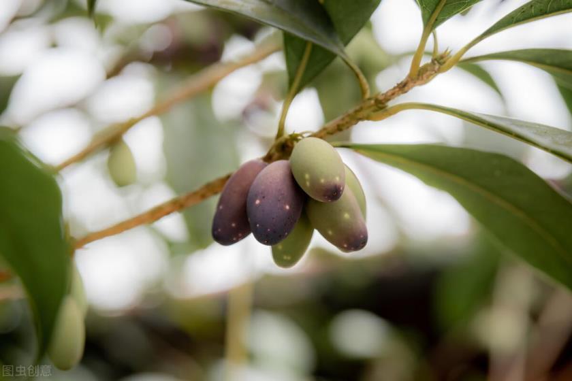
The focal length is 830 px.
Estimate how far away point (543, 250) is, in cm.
21.9
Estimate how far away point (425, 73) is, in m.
0.188
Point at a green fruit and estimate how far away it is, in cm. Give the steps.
Pixel: (67, 335)
Opposite edges: (63, 369), (72, 296)
Size in the image = √((72 - 63)² + (369 - 296)²) = 74 px
Actual size ≈ 1.8 cm
Distance = focal length × actual size / size in the image = 830 × 1.8 / 74 = 20.2 cm
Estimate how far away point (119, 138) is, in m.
0.282
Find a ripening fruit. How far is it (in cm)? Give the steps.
Pixel: (235, 205)
Opposite edges: (222, 244), (251, 160)
Size in the image = √((251 - 222)² + (244 - 160)²) = 89 px
Actual size ≈ 2.0 cm
Distance = focal length × actual size / size in the image = 830 × 2.0 / 89 = 18.7 cm
